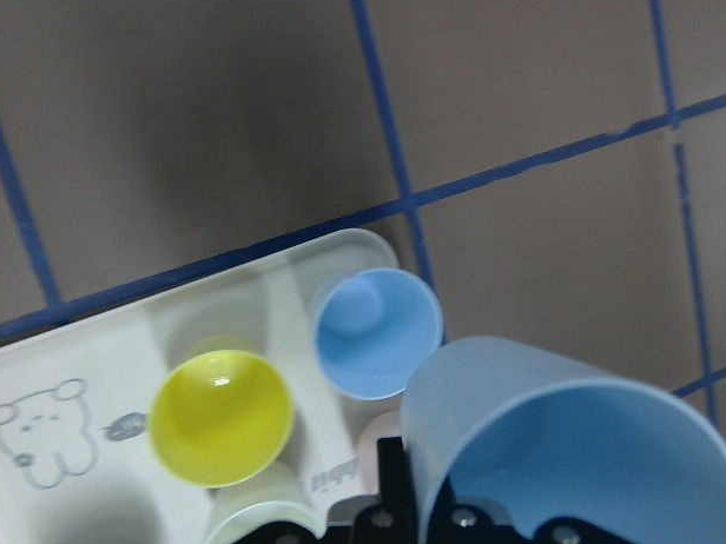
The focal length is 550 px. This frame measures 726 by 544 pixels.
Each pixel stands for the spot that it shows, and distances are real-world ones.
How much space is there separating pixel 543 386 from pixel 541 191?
12.72 inches

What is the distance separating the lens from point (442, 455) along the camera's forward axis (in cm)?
12.5

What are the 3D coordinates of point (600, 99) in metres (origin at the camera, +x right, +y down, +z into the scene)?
(0.187, -0.136, 0.431)

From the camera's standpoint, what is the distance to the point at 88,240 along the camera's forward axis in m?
0.352

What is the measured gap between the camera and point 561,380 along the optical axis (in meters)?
0.136

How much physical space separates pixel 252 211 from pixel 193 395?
0.414ft

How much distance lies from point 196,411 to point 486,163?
0.882 ft

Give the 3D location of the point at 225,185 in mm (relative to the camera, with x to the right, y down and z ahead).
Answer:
(-91, -58, 368)

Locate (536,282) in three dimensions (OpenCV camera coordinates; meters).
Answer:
(0.139, 0.008, 0.439)

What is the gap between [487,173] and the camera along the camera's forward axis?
0.415 m

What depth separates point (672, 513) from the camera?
0.152 m

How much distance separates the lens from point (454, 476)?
161 millimetres

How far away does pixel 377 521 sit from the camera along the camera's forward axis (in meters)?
0.113

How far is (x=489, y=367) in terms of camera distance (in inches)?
6.15

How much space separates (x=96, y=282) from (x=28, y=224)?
0.052m

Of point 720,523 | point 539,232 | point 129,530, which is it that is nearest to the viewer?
point 720,523

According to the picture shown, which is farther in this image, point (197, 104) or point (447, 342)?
point (447, 342)

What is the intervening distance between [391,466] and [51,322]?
298 millimetres

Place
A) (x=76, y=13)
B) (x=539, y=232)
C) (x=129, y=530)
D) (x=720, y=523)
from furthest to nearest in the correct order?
(x=539, y=232)
(x=129, y=530)
(x=76, y=13)
(x=720, y=523)

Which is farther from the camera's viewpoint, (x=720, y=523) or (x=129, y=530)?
(x=129, y=530)

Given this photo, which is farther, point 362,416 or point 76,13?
point 362,416

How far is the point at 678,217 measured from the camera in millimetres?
466

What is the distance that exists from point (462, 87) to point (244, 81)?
0.155 metres
